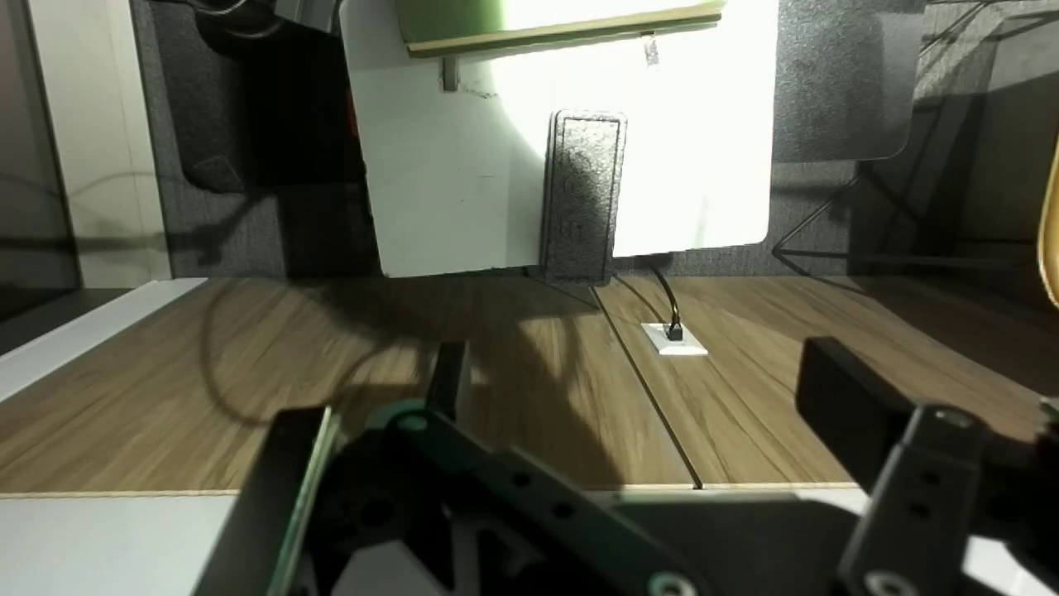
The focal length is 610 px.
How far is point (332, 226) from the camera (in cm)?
148.7
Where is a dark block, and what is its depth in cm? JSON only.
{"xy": [583, 199], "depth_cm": 44.8}
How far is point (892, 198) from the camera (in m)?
1.497
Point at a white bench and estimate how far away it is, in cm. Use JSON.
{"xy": [438, 183], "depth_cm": 45.2}
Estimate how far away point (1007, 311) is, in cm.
127.6
